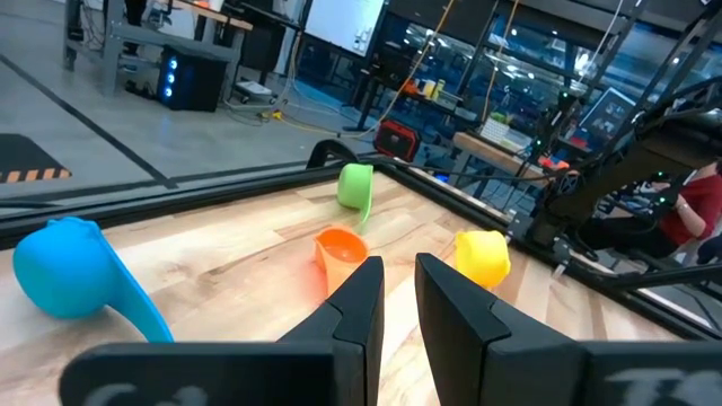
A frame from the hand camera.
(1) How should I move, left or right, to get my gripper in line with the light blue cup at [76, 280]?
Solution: left
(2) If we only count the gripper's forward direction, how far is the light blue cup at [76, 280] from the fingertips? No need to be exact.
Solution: about 10 cm
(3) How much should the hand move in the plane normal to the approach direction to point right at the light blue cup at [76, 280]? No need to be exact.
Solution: left: 19 cm / down: 7 cm
